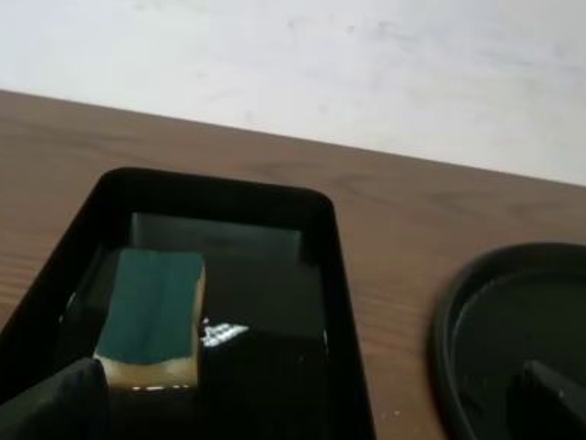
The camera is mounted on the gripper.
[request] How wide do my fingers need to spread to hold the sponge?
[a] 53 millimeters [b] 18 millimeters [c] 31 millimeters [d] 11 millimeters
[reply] a
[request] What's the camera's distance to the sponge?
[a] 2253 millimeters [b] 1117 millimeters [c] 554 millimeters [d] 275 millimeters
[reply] d
